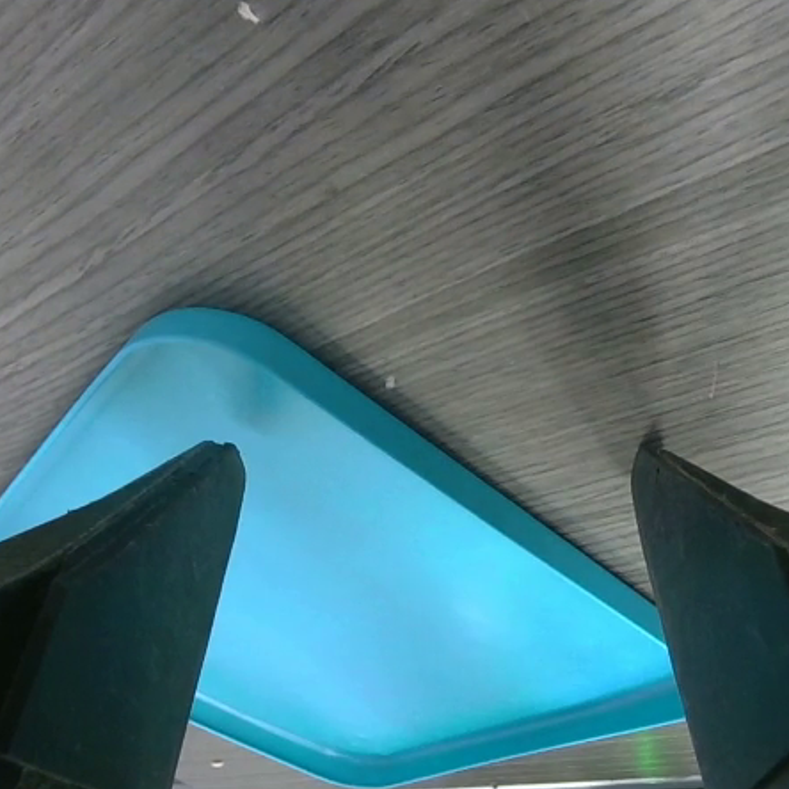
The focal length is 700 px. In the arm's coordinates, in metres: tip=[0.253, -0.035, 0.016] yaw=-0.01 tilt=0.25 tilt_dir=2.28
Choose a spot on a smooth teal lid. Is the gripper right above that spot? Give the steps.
Smooth teal lid: at (361, 603)
Spot straight below the gripper: (436, 457)
Offset right in the image: about -0.024 m
Offset up in the image: about -0.076 m
Image right, in the arm's axes = (cos(yaw), sin(yaw)) = (cos(-0.01), sin(-0.01)) = (1.000, -0.010)
Image up, in the arm's axes = (-sin(yaw), cos(yaw)) = (0.010, 1.000)
Move = offset right * image right + offset up * image up = -0.024 * (1.000, -0.010) + (-0.076) * (0.010, 1.000) = (-0.025, -0.076) m
Target = tip + move = (0.253, -0.035) + (-0.025, -0.076) = (0.228, -0.111) m
Length of the move = sqrt((-0.025)^2 + (-0.076)^2) = 0.080 m
Lined up (within 0.02 m)? 0.080 >= 0.02, so no
